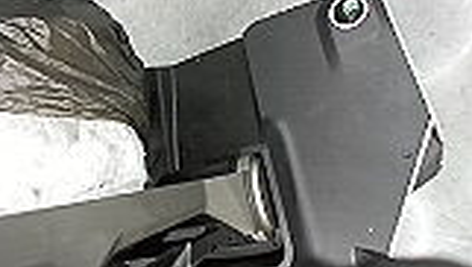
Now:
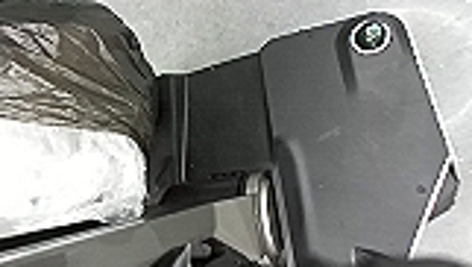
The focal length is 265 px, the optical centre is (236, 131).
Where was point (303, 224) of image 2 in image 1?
[297, 201]
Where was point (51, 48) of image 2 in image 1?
[42, 42]
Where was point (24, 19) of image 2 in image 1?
[13, 13]
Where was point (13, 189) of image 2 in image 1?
[16, 180]
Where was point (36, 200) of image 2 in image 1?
[39, 192]
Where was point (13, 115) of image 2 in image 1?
[11, 109]
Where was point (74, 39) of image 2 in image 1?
[65, 33]
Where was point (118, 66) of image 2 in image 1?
[109, 58]
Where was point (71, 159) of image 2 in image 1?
[71, 149]
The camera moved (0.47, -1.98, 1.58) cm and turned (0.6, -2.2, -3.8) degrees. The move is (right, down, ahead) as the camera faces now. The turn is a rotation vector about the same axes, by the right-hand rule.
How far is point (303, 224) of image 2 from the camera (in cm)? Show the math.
Match in image 1: (297, 201)
Lens distortion: small
Without the rotation = (297, 201) rotated by (-0.6, 2.2, 3.8) degrees = (303, 209)
Disparity in y = 209 - 224 = -15 px
Pixels from centre = 209 - 131 = 78 px
Depth = (focal length * move down - pixels from centre * move ahead) / disparity = (265 * (-1.98) - 78 * 1.58) / (-15) = (-524.7 - 123.24) / (-15) = -647.94 / (-15) = 43.2 cm
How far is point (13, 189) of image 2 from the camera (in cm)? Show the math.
Match in image 1: (16, 180)
Lens distortion: small
Without the rotation = (16, 180) rotated by (-0.6, 2.2, 3.8) degrees = (30, 167)
Disparity in y = 167 - 189 = -22 px
Pixels from centre = 167 - 131 = 36 px
Depth = (focal length * move down - pixels from centre * move ahead) / disparity = (265 * (-1.98) - 36 * 1.58) / (-22) = (-524.7 - 56.88) / (-22) = -581.58 / (-22) = 26.4 cm
